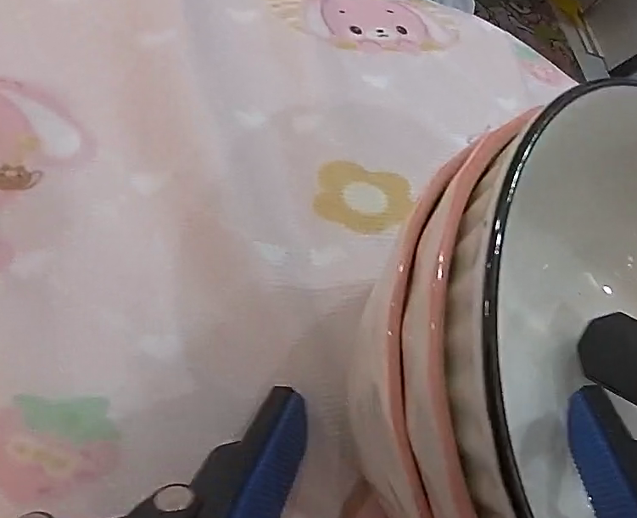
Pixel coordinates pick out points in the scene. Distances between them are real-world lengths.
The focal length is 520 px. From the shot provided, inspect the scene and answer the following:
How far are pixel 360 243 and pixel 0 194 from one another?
10.6 centimetres

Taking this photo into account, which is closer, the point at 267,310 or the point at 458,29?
the point at 267,310

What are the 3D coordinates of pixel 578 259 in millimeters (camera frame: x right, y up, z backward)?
(64, 0, -118)

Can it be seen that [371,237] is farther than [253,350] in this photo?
Yes

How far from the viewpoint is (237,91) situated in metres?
0.154

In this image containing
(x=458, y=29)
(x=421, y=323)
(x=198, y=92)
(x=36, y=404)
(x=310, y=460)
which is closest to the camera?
(x=421, y=323)

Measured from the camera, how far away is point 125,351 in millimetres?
119

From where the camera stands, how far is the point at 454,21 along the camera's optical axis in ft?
0.688

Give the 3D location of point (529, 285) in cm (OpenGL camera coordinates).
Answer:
(4.8, -0.6, -11.2)

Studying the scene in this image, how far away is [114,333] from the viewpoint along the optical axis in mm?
119

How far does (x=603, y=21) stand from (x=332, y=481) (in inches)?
85.59

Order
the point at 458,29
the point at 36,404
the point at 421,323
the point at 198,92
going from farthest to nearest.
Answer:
the point at 458,29 > the point at 198,92 > the point at 36,404 > the point at 421,323

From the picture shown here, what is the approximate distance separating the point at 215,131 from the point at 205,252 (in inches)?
1.44

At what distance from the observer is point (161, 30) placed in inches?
5.84

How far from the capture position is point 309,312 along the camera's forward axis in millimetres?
142

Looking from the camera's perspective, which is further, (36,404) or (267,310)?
(267,310)

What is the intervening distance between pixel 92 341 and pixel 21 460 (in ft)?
0.112

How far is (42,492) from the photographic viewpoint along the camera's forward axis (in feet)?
0.326

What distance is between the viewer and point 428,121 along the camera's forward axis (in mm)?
185

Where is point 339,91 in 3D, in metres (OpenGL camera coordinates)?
(0.006, 0.057, -0.172)

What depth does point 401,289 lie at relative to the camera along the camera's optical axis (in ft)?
0.281

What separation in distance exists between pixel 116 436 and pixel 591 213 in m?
0.126

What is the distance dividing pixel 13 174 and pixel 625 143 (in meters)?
0.152
